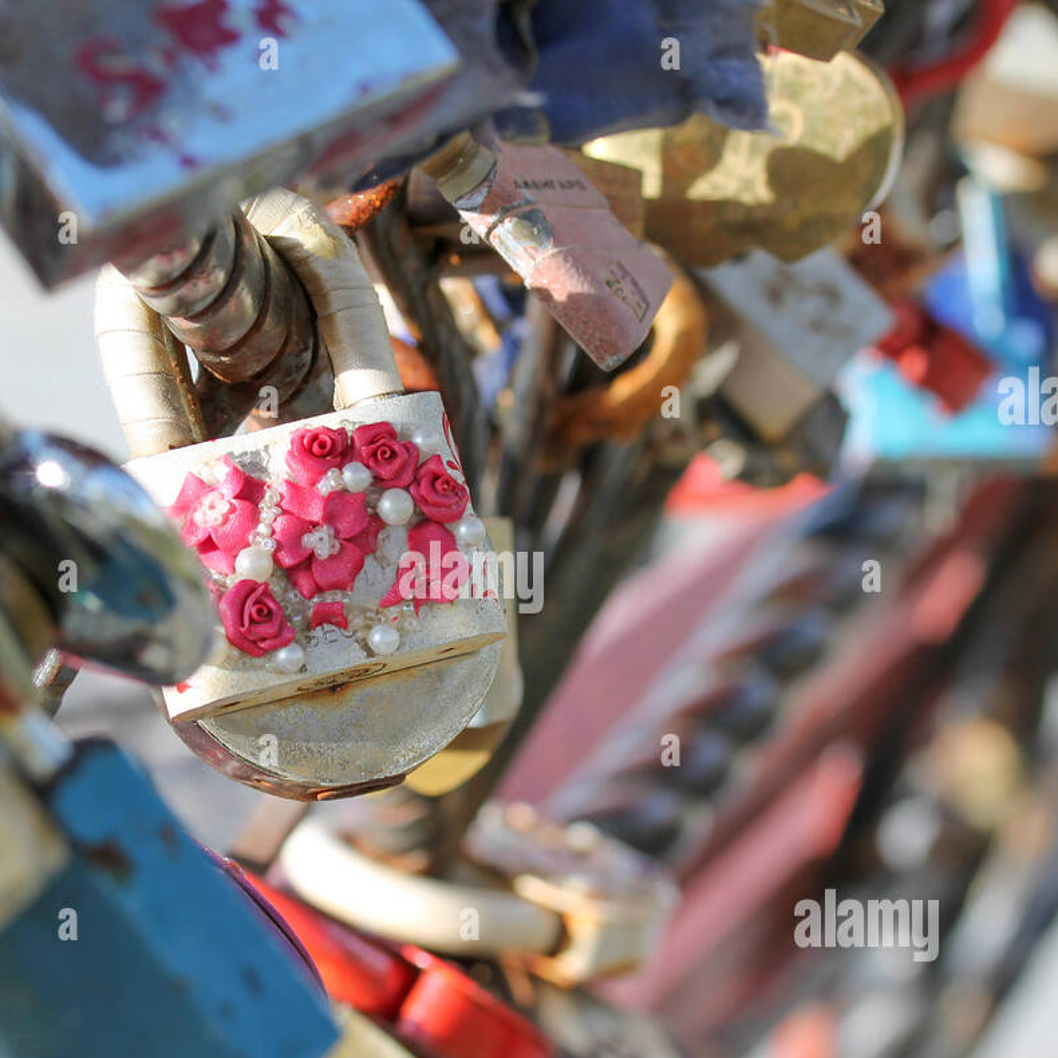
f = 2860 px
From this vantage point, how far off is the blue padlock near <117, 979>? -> 0.295 m
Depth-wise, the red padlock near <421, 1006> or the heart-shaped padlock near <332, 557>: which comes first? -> the heart-shaped padlock
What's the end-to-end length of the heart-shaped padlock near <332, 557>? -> 0.076 m
